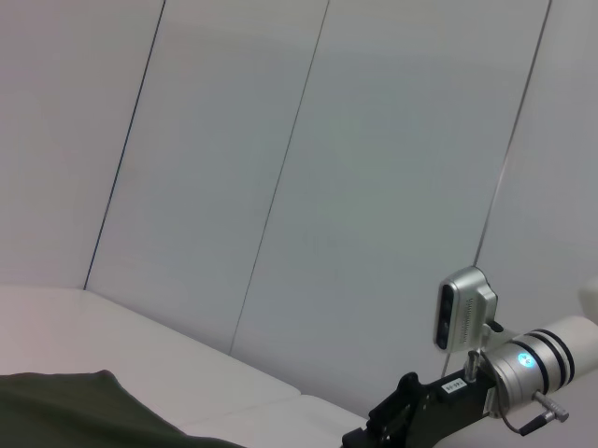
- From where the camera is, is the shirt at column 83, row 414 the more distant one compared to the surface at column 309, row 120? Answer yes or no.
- No
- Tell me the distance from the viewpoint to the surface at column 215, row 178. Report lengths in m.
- About 1.095m
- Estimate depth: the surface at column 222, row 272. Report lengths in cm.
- About 106.7cm
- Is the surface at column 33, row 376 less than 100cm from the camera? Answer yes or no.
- Yes
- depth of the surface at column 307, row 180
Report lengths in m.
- About 1.011m
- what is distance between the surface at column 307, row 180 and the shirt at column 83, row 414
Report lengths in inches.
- About 21.7in
